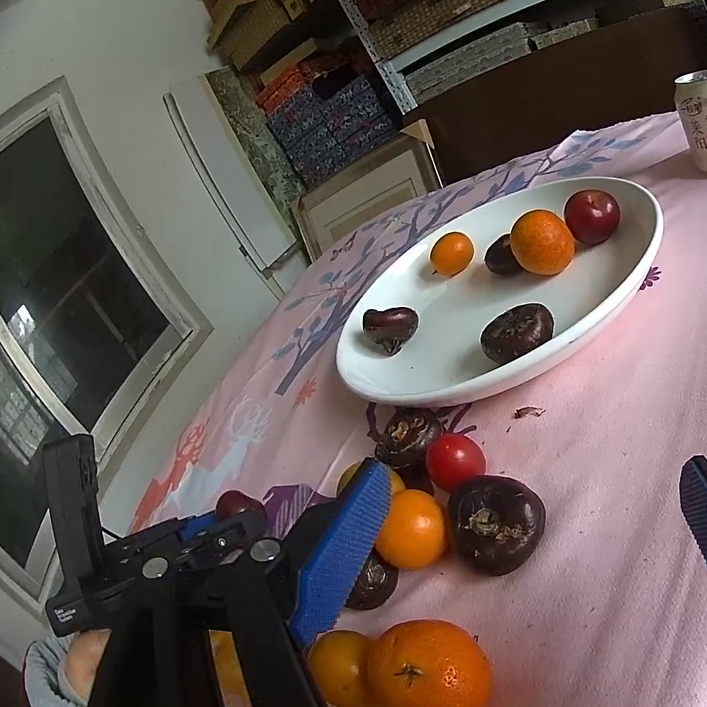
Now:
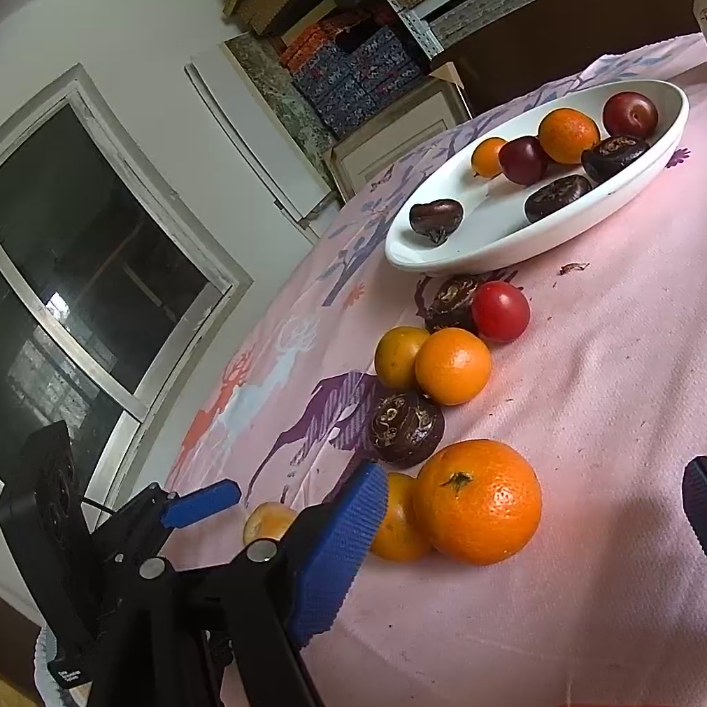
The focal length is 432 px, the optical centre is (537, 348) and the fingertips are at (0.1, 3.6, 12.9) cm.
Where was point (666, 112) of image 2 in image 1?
[637, 229]
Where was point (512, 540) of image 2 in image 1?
out of view
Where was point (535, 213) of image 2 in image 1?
[492, 349]
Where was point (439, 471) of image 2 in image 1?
[391, 658]
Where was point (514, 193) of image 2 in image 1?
[473, 303]
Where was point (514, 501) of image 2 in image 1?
[464, 691]
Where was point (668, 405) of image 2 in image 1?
[618, 594]
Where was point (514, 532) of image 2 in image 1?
out of view
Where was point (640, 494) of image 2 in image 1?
[586, 681]
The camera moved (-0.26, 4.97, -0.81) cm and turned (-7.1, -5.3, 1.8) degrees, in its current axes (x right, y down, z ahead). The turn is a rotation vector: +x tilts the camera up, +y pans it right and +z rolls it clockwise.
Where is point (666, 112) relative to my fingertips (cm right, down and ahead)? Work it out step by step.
Match in image 1: (637, 229)
Lens distortion: too large to triangulate
Depth by eye ≈ 27.1 cm
Right of the camera ≈ 9.4 cm
Down from the camera ≈ -17.2 cm
From the fingertips = (right, down, depth) − fingertips = (9.4, -17.2, 27.1) − (0.1, 3.6, 12.9) = (9.3, -20.8, 14.2) cm
Would the fingertips close on that exact spot? no
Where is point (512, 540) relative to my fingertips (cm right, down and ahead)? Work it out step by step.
Match in image 1: out of view, so can't triangulate
Depth by eye ≈ 12.6 cm
Right of the camera ≈ -0.8 cm
Down from the camera ≈ 6.0 cm
From the fingertips = (right, down, depth) − fingertips = (-0.8, 6.0, 12.6) − (0.1, 3.6, 12.9) = (-0.9, 2.4, -0.3) cm
Would the fingertips close on that exact spot? no
